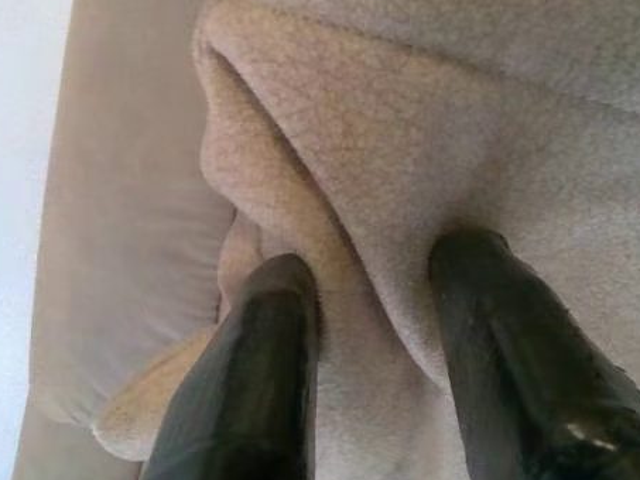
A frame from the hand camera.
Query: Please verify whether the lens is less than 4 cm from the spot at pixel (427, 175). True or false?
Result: false
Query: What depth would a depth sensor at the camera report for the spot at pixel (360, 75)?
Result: 7.8 cm
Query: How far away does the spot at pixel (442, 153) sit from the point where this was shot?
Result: 8.6 cm
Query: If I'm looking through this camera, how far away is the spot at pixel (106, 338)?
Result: 61.6 cm
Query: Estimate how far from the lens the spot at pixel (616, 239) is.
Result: 10.4 cm
